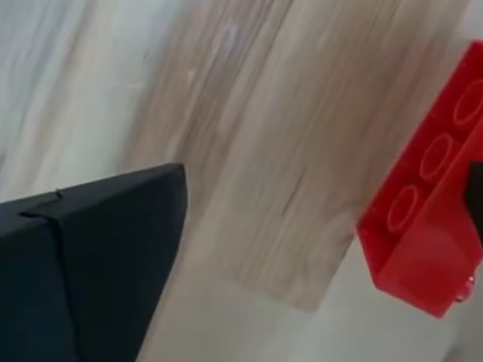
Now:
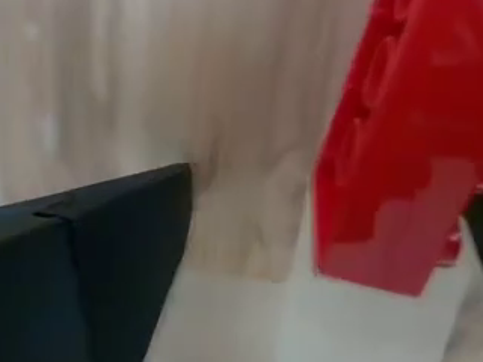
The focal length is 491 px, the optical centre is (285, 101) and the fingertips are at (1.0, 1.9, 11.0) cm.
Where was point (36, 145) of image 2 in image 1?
[159, 157]
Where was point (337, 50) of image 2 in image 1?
[402, 137]
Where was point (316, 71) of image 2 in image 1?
[385, 150]
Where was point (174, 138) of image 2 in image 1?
[267, 175]
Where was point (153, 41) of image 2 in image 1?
[276, 101]
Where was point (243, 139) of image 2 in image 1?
[318, 188]
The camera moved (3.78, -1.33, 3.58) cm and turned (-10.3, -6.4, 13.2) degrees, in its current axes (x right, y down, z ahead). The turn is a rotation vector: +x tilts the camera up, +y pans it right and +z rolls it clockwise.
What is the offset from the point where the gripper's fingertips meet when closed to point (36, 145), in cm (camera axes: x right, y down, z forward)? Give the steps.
In image 1: (159, 157)
Lens distortion: small
Without the rotation = (159, 157) rotated by (10.3, 6.4, -13.2) degrees = (222, 89)
Shift in x = 222 - 36 = 186 px
Pixels from centre = 222 - 285 = -63 px
Depth = (focal length * move right - pixels from centre * move ahead) / shift = (491 * 3.78 - (-63) * 3.58) / 186 = (1855.98 - (-225.54)) / 186 = 2081.52 / 186 = 11.2 cm
Right of the camera = (x - centre x) * depth / focal length = (36 - 285) * 11.2 / 491 = -5.7 cm
Down from the camera = (y - centre y) * depth / focal length = (145 - 101) * 11.2 / 491 = 1.0 cm
Offset = (right, down, depth) - fingertips = (-5.7, 1.0, 11.2) - (1.0, 1.9, 11.0) = (-6.7, -0.9, 0.2) cm
Between the fingers? no
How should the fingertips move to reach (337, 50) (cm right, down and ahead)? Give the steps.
In image 1: (402, 137)
Lens distortion: small
Without the rotation = (402, 137) rotated by (10.3, 6.4, -13.2) degrees = (458, 13)
Shift in x = 458 - 337 = 121 px
Pixels from centre = 458 - 285 = 173 px
Depth = (focal length * move right - pixels from centre * move ahead) / shift = (491 * 3.78 - 173 * 3.58) / 121 = (1855.98 - 619.34) / 121 = 1236.64 / 121 = 10.2 cm
Right of the camera = (x - centre x) * depth / focal length = (337 - 285) * 10.2 / 491 = 1.1 cm
Down from the camera = (y - centre y) * depth / focal length = (50 - 101) * 10.2 / 491 = -1.1 cm
Offset = (right, down, depth) - fingertips = (1.1, -1.1, 10.2) - (1.0, 1.9, 11.0) = (0.1, -3.0, -0.8) cm
Between the fingers? no
